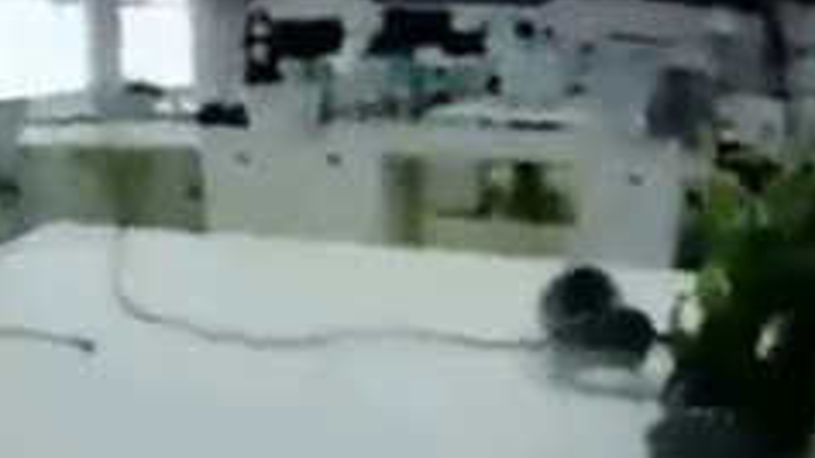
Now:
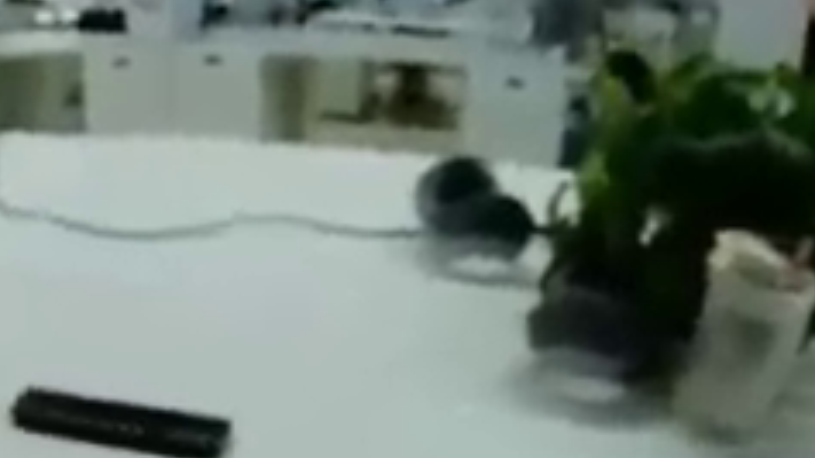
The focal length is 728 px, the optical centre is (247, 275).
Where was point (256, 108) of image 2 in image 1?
[375, 205]
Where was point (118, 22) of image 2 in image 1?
[238, 116]
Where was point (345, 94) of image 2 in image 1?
[463, 191]
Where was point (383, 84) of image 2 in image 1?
[500, 180]
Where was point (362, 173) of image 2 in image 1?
[487, 282]
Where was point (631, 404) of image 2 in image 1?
out of view
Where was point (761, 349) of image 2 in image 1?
out of view
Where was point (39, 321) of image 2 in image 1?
[167, 427]
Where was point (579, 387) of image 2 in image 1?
out of view
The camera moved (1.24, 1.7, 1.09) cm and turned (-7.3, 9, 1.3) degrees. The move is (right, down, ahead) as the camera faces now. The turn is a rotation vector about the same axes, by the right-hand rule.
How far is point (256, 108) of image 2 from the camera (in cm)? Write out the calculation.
In image 1: (375, 205)
Lens distortion: small
Corrected for the turn = (375, 205) rotated by (7.3, -9, -1.3) degrees = (258, 110)
Disparity in x = 258 - 256 = 2 px, too small to triangulate
Estimated depth ≈ 290.2 cm
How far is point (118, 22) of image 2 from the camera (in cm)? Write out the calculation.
In image 1: (238, 116)
Lens distortion: too large to triangulate
Estimated depth ≈ 337.9 cm
